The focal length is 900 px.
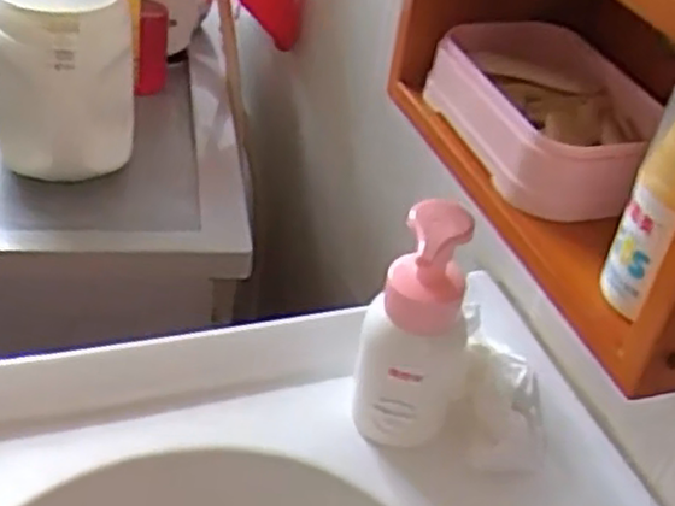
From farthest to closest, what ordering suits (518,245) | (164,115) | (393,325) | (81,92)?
(164,115)
(81,92)
(393,325)
(518,245)

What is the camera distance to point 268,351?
0.603m

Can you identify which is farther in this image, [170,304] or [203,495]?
[170,304]

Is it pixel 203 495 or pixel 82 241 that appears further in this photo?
pixel 82 241

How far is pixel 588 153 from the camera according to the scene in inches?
15.82

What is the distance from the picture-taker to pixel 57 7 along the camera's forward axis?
0.725 meters

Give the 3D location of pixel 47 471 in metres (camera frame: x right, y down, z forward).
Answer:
(-0.171, 0.129, 0.530)

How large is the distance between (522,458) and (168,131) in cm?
51.6

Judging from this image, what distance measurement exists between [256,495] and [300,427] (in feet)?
0.183

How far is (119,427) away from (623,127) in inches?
13.43

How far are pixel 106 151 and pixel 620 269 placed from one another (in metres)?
0.533

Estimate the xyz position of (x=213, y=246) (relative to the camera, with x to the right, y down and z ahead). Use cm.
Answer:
(-10.5, -0.6, 76.6)

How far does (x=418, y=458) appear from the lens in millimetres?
569

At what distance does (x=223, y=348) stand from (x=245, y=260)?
175 mm

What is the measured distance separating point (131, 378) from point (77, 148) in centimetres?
28.1

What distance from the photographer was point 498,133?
429mm

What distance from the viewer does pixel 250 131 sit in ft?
3.559

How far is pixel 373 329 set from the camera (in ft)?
1.752

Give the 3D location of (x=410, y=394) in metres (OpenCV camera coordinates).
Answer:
(0.044, 0.085, 0.541)

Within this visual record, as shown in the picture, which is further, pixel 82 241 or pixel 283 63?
pixel 283 63

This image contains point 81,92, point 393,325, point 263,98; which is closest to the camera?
point 393,325

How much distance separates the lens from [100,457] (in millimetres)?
541

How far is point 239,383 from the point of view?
588 millimetres
